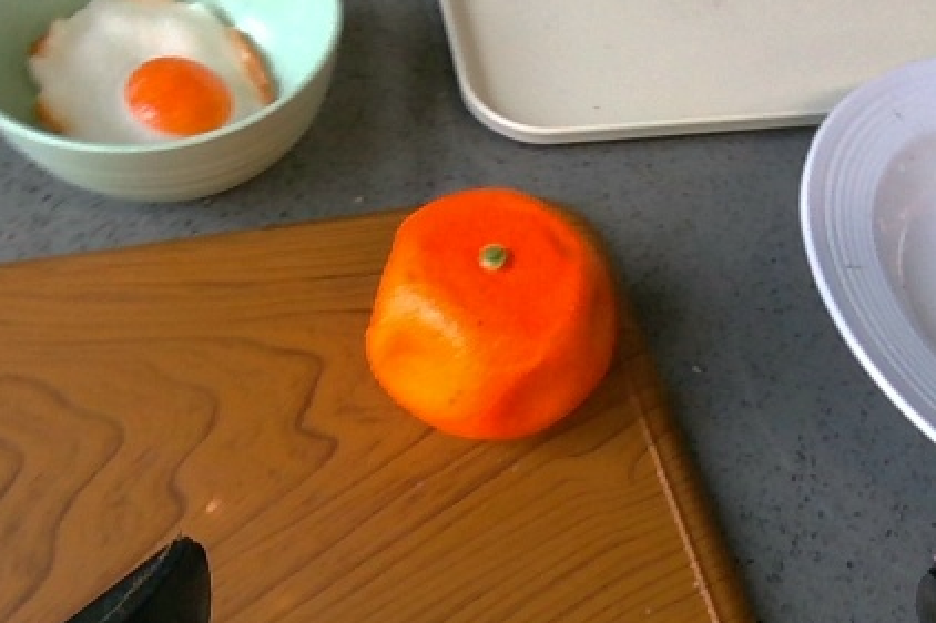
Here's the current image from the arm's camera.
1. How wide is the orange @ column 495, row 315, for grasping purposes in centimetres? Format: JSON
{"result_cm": 6.9}
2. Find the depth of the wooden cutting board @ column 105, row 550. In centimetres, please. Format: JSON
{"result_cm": 24.7}
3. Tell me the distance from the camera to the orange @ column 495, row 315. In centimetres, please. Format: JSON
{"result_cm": 23.2}
